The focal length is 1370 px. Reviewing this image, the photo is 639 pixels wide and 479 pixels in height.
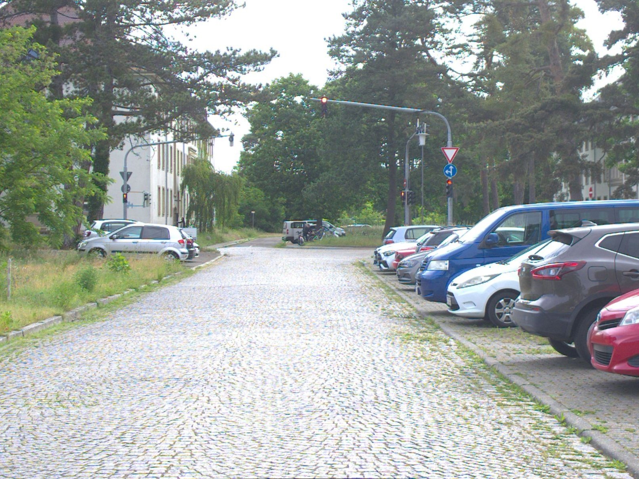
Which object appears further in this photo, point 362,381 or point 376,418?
point 362,381

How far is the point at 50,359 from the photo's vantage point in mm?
15650

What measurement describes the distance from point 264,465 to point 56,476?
130cm

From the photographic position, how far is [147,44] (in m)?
65.8

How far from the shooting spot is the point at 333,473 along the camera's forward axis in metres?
8.41

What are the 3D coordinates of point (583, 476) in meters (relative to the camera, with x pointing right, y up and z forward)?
(1.70, -1.51, 8.79)

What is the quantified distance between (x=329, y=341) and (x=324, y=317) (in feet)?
14.6

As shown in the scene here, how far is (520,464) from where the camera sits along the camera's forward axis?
29.6 ft

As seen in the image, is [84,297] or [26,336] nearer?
[26,336]

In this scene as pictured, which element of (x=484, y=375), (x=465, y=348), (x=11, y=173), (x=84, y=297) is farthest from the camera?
(x=11, y=173)

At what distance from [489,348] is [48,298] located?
918 centimetres

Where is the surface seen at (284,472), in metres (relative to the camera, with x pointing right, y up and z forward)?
(-0.21, -1.41, 8.33)

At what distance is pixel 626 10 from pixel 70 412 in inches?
1457

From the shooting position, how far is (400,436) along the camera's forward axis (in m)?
9.82

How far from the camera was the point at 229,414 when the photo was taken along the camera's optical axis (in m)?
11.0

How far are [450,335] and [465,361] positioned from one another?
3.86 meters

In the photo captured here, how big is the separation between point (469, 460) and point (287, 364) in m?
5.73

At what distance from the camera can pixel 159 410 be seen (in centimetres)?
1128

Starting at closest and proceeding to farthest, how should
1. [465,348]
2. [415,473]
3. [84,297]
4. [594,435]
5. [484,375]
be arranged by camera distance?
1. [415,473]
2. [594,435]
3. [484,375]
4. [465,348]
5. [84,297]

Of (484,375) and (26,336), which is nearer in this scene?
(484,375)

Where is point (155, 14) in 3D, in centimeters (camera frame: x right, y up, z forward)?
(-843, 1144, 7008)

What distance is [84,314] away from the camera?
23.1 metres

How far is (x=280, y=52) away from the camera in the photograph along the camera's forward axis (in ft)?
219
